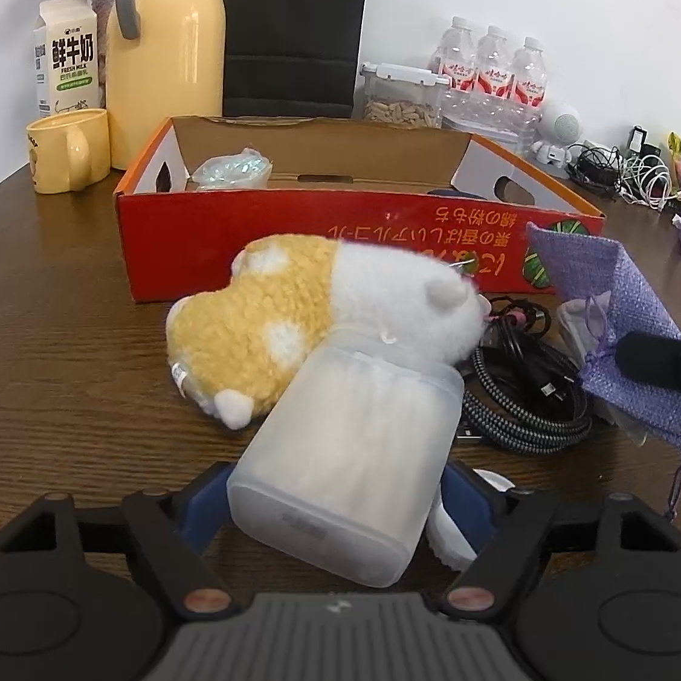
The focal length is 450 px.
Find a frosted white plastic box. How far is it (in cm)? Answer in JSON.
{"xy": [335, 481], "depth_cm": 12.2}
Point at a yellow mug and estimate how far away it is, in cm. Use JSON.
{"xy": [70, 143], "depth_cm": 33.6}
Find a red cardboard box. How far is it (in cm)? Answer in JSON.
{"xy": [345, 179], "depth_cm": 45.0}
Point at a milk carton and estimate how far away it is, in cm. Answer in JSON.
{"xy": [66, 29], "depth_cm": 36.4}
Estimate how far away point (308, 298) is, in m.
0.184
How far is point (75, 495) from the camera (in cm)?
15.4
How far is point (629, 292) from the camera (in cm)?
15.5
